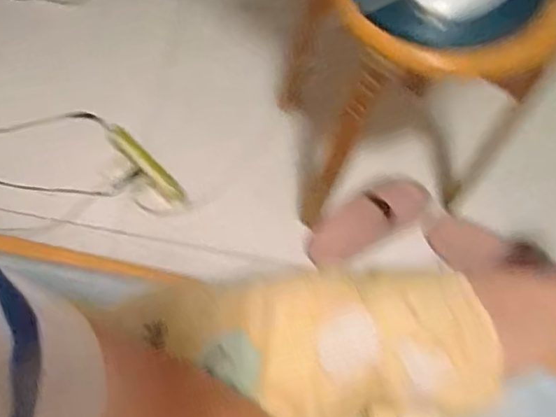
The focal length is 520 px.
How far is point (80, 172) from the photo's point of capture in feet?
3.313

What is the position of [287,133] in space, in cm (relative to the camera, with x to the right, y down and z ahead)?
(1.5, -15.3, 109.1)

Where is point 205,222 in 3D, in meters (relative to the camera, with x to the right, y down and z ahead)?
(-0.142, 0.028, 1.000)

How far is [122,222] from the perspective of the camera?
39.00 inches

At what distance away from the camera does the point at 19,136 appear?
1060 millimetres

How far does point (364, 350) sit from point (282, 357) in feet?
0.237

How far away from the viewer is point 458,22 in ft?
2.069

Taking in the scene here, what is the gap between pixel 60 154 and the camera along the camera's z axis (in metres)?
1.025

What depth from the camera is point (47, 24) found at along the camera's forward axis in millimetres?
1205

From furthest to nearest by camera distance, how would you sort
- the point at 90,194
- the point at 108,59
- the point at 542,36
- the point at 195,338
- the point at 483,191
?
1. the point at 483,191
2. the point at 108,59
3. the point at 90,194
4. the point at 542,36
5. the point at 195,338

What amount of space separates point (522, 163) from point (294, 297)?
1325 millimetres

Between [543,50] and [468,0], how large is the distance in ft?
0.355

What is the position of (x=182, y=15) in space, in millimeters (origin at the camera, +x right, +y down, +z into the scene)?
(-221, -444, 1202)

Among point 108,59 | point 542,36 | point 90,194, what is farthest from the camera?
point 108,59

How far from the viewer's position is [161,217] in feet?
3.279

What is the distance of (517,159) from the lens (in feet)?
5.166

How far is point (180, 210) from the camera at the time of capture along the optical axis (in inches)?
39.49

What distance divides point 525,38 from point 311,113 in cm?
47.6

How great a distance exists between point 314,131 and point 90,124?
0.461 metres

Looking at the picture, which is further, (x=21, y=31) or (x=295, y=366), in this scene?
(x=21, y=31)

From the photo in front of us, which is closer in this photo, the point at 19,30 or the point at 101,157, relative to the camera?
the point at 101,157

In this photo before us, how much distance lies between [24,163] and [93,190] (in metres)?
0.161

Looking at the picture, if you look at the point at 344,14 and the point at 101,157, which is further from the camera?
the point at 101,157
